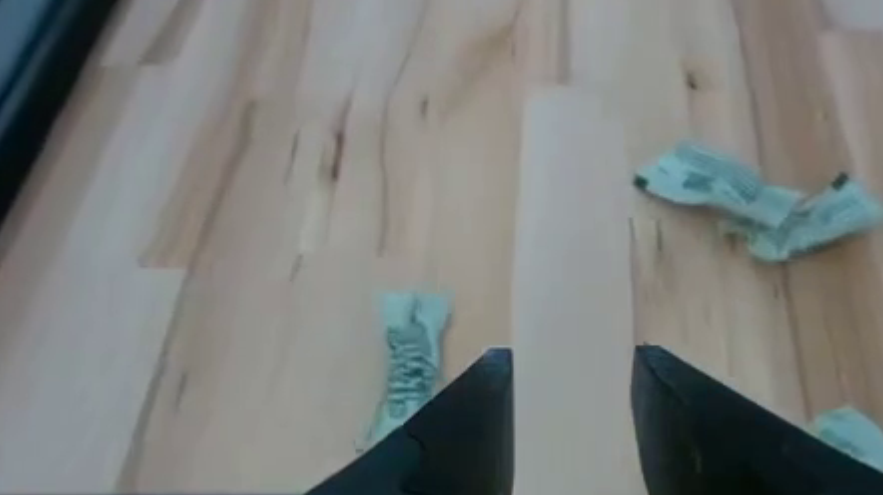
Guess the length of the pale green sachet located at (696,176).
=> 0.053 m
